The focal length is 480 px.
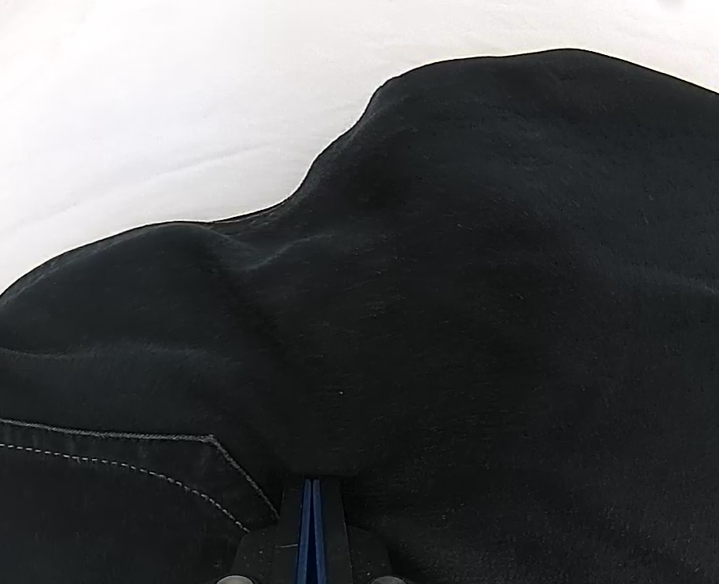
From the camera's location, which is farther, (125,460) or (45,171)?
(45,171)

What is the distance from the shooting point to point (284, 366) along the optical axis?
5.57 inches

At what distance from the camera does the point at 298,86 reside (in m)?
0.284

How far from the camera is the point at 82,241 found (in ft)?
0.803

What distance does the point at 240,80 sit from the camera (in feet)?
0.972

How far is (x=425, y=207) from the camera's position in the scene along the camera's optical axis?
160 millimetres

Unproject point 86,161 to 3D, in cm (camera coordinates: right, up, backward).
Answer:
(-17.7, 9.4, -28.2)

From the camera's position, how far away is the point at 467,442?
5.10 inches

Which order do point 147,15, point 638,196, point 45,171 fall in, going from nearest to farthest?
point 638,196 → point 45,171 → point 147,15

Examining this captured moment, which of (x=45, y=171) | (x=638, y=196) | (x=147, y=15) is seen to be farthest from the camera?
(x=147, y=15)

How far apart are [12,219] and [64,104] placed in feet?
0.398

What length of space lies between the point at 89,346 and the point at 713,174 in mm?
260

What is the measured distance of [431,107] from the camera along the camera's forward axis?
176 millimetres

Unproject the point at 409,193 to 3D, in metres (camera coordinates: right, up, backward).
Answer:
(0.017, 0.033, -0.163)

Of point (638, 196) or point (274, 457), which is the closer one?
point (274, 457)

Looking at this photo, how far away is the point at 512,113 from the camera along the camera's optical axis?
0.590 ft

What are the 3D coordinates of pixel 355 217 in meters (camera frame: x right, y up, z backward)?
(-0.001, 0.026, -0.166)

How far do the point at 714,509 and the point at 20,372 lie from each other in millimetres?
240

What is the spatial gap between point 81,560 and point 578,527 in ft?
0.489

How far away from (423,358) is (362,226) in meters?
0.049

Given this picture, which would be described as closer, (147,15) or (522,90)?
(522,90)

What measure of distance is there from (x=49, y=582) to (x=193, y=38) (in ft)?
1.231

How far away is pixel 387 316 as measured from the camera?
144mm
